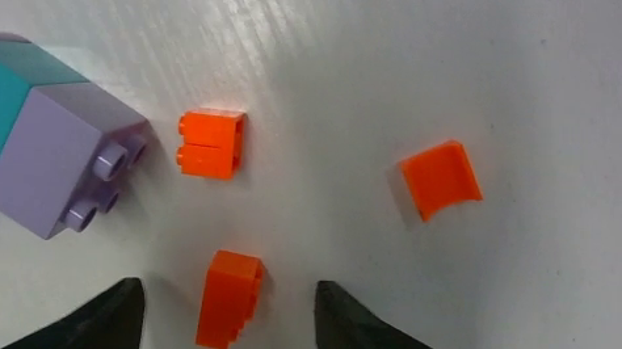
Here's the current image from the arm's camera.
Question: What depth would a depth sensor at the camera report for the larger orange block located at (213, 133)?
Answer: 12.6 centimeters.

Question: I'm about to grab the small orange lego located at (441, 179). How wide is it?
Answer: 1.6 centimeters.

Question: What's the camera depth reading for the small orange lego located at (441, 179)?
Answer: 13.4 centimeters.

